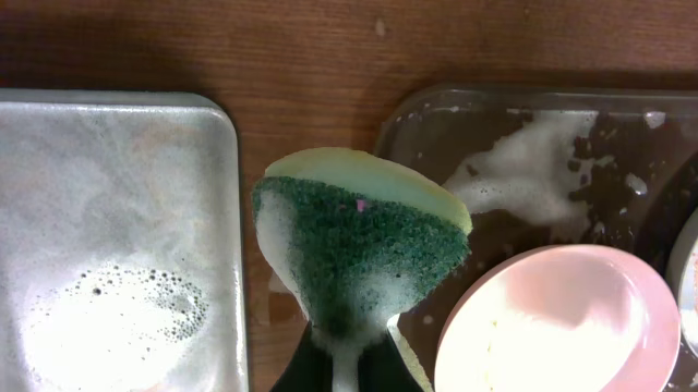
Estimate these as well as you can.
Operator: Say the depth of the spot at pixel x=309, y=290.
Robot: 7.8 cm.
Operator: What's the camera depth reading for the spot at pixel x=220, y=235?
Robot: 23.2 cm.
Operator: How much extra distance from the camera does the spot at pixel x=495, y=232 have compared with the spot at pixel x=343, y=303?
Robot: 17.3 cm.
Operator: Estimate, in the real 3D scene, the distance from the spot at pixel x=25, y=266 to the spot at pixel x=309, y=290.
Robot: 25.0 cm.
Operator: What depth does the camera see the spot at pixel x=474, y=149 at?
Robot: 23.4 cm.
